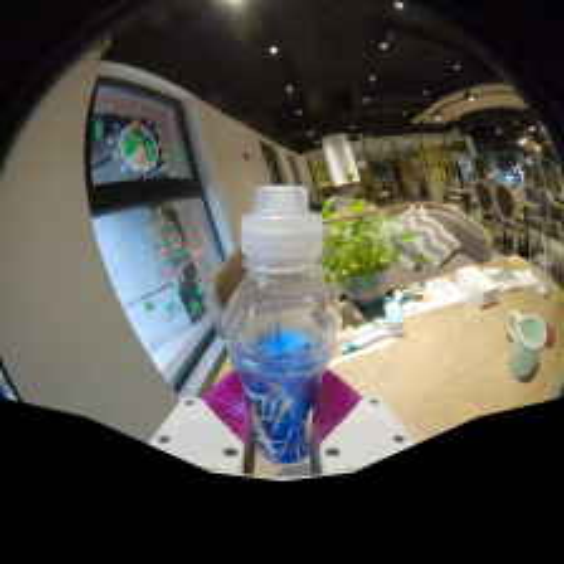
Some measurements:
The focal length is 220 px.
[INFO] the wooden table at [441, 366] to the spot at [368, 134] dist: 20 feet
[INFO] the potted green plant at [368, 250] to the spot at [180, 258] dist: 4 feet
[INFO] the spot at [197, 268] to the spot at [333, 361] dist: 4 feet
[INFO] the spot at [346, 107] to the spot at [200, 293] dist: 16 feet
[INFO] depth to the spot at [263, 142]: 11 feet
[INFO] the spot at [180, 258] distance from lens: 4 feet
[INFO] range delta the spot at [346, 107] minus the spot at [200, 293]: 7 feet
